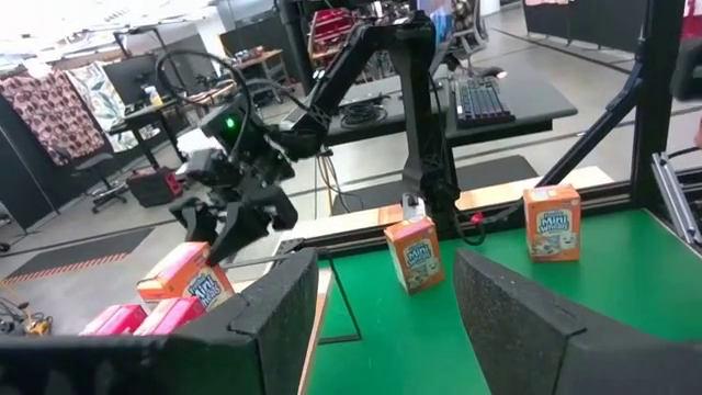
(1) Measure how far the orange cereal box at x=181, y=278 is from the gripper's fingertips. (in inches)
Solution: 12.8 inches
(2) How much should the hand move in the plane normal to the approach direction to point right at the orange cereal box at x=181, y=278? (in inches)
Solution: left by 7.5 inches, down by 5.7 inches
